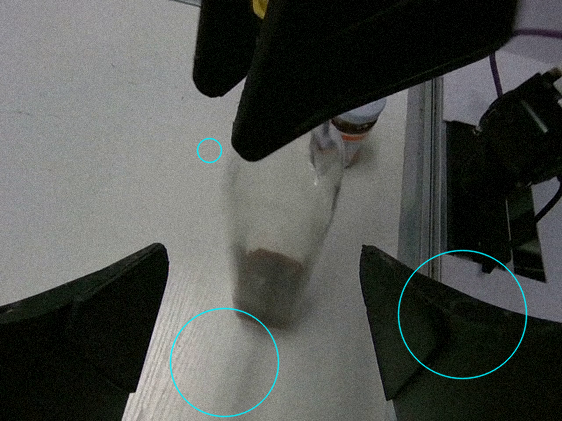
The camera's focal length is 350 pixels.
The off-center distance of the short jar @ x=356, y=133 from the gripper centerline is 9.0 cm right.
